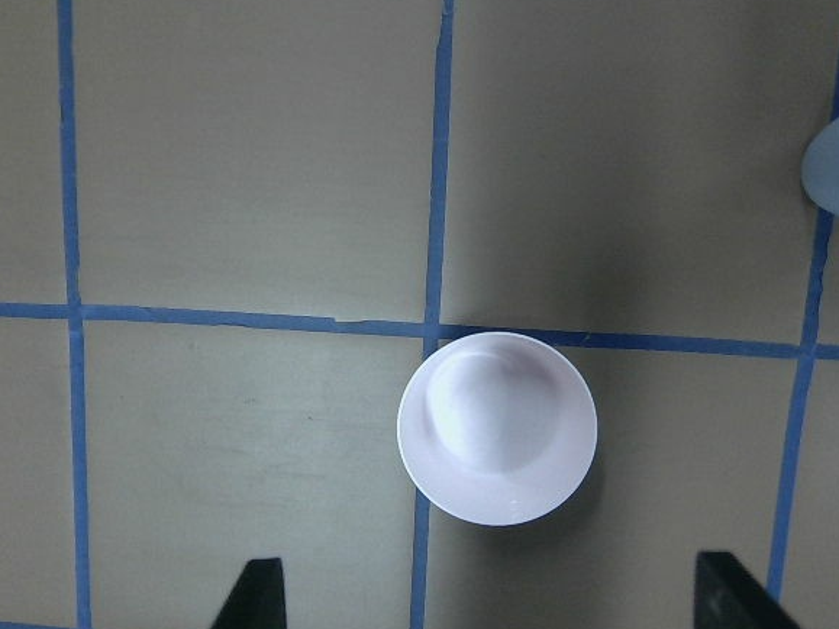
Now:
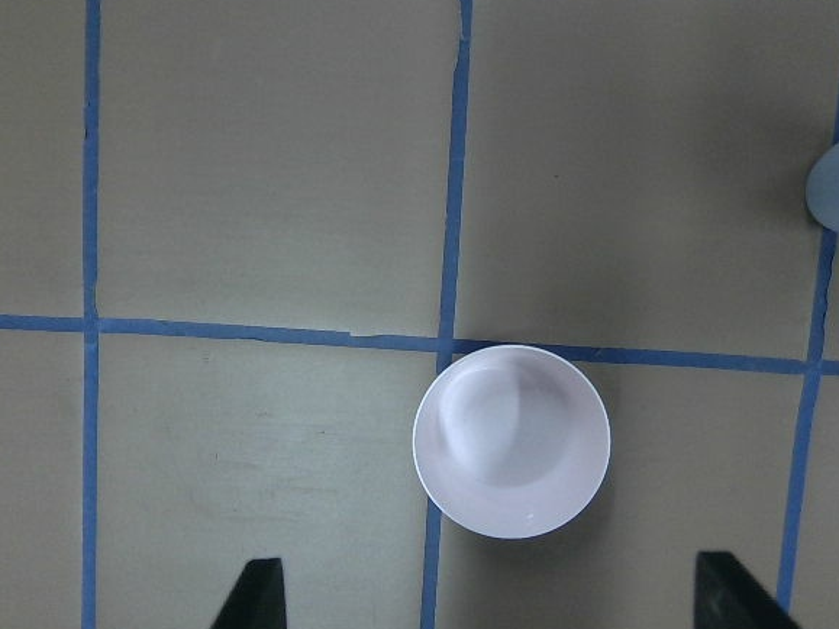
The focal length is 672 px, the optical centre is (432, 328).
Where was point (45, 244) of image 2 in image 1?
[26, 231]
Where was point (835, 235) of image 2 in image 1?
[831, 216]
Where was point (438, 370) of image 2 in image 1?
[424, 356]
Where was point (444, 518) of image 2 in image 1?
[432, 504]
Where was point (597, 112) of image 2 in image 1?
[586, 89]
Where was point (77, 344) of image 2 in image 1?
[61, 331]
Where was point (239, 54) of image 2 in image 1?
[216, 32]
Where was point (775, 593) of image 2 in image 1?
[767, 580]
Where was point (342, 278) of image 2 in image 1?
[326, 264]
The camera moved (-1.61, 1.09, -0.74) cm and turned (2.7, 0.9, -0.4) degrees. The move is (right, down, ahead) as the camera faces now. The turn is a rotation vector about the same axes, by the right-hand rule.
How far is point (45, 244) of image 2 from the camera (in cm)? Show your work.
In image 1: (26, 231)
Lens distortion: small
Without the rotation = (26, 231) rotated by (-2.7, -0.9, 0.4) degrees = (14, 259)
Parallax in x = 14 - 45 = -31 px
Pixels from centre = 14 - 432 = -418 px
Depth = (focal length * move right - pixels from centre * move ahead) / parallax = (672 * (-1.61) - (-418) * (-0.74)) / (-31) = (-1081.92 - 309.32) / (-31) = -1391.24 / (-31) = 44.9 cm
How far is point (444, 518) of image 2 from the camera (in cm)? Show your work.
In image 1: (432, 504)
Lens distortion: small
Without the rotation = (432, 504) rotated by (-2.7, -0.9, 0.4) degrees = (420, 538)
Parallax in x = 420 - 444 = -24 px
Pixels from centre = 420 - 432 = -12 px
Depth = (focal length * move right - pixels from centre * move ahead) / parallax = (672 * (-1.61) - (-12) * (-0.74)) / (-24) = (-1081.92 - 8.88) / (-24) = -1090.8 / (-24) = 45.4 cm
